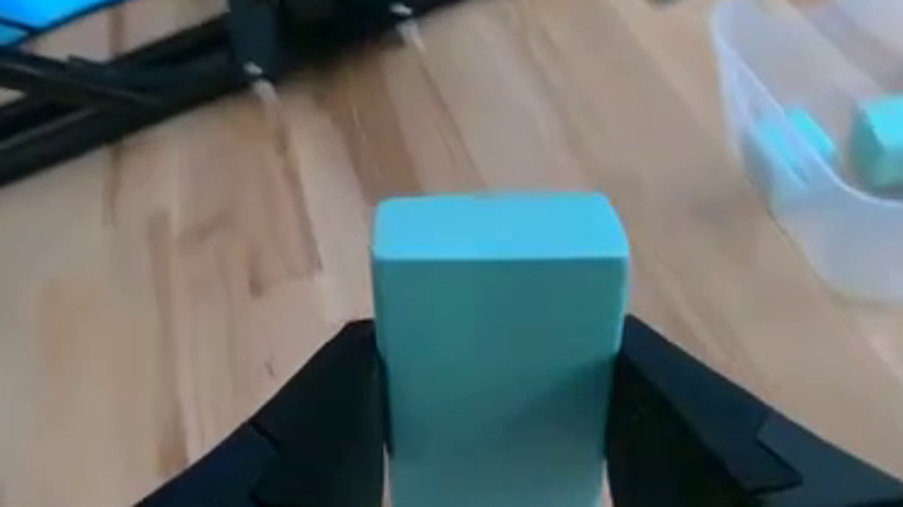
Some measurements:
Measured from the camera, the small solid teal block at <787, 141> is 33 centimetres away.
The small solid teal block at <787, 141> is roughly 4 centimetres across.
